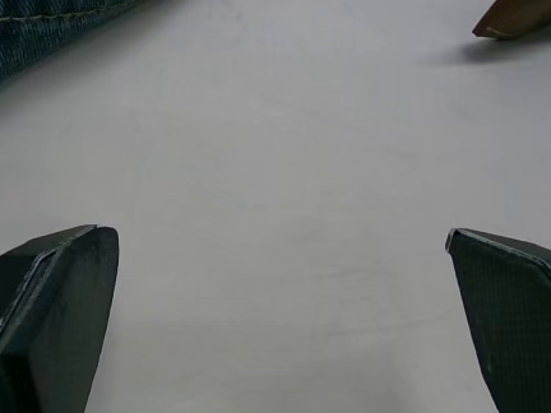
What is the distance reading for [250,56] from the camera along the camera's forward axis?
0.198 meters

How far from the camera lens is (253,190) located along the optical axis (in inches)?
6.13

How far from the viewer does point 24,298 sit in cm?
6.2

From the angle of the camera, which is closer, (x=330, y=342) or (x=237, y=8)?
(x=330, y=342)

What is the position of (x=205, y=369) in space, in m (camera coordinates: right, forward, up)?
(-0.017, 0.122, -0.040)

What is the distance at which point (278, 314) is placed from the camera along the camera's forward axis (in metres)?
0.134

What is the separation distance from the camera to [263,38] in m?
0.206

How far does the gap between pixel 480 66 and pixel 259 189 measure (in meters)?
0.123

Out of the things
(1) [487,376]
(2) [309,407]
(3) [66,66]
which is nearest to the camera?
(1) [487,376]

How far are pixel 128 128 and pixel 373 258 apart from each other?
3.46 inches

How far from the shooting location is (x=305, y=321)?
0.439 feet

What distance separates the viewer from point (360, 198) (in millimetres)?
162

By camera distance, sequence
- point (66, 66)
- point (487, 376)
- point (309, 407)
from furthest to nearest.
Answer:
point (66, 66) > point (309, 407) > point (487, 376)

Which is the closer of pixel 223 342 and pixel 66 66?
pixel 223 342

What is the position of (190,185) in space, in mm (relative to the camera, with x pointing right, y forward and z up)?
(-26, 153, 6)

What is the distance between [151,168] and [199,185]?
0.63 inches

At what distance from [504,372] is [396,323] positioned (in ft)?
0.190

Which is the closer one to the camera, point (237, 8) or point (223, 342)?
point (223, 342)

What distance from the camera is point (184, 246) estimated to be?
0.458ft

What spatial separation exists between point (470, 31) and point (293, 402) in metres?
0.186

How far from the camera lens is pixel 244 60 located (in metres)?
0.196

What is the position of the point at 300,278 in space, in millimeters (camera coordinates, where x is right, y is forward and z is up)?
(7, 141, -20)

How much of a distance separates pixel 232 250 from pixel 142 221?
27 mm
